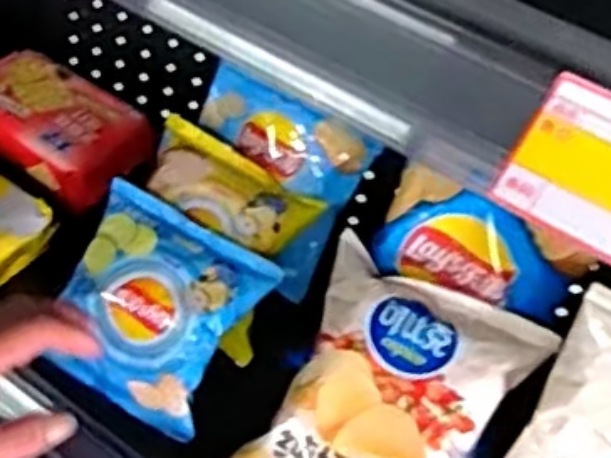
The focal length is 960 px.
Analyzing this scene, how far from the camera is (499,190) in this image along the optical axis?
0.889ft

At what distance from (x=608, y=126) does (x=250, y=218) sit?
391mm

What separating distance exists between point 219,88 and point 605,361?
1.006ft

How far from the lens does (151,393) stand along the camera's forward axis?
1.989 feet

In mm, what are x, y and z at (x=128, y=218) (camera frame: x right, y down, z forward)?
(-116, -6, 629)

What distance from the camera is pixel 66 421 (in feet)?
1.649

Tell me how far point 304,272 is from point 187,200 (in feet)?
0.344

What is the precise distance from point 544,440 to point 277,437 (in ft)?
0.454

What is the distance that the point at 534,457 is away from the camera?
0.562 m

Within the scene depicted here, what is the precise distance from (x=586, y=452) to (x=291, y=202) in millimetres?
223

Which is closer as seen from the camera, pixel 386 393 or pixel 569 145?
pixel 569 145

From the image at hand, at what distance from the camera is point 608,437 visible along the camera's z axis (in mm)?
547

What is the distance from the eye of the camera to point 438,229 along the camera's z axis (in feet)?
2.010

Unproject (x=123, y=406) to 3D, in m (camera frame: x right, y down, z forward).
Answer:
(-0.117, 0.114, 0.618)

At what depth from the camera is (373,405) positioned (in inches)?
22.19

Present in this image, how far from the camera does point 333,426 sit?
563mm

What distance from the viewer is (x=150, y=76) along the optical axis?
75.6 centimetres

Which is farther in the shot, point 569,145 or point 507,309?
point 507,309

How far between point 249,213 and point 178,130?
84 millimetres

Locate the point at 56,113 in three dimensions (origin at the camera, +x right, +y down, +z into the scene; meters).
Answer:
(-0.186, -0.086, 0.700)
